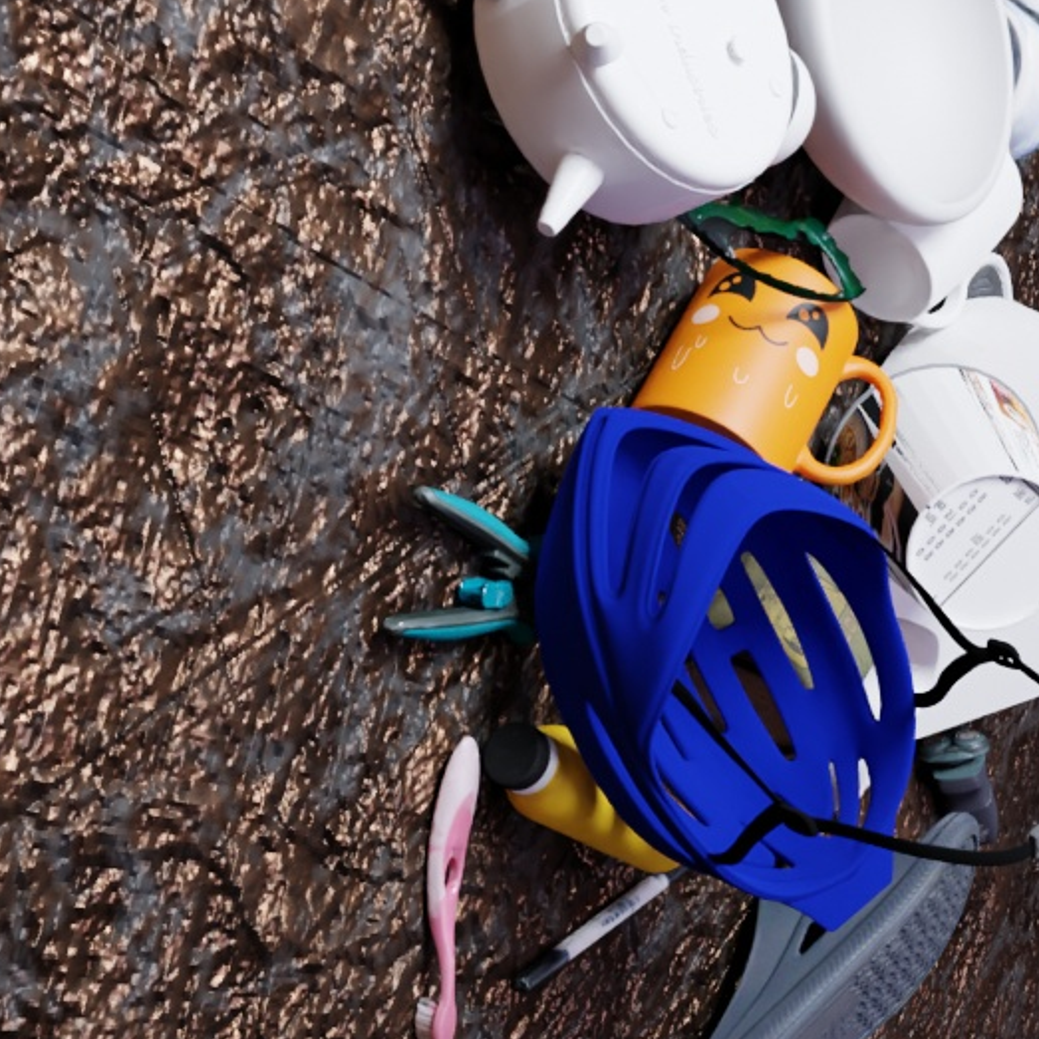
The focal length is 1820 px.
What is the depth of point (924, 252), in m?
0.938
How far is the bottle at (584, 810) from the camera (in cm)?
82.1
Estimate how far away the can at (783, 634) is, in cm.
90.4
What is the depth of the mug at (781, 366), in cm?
83.6
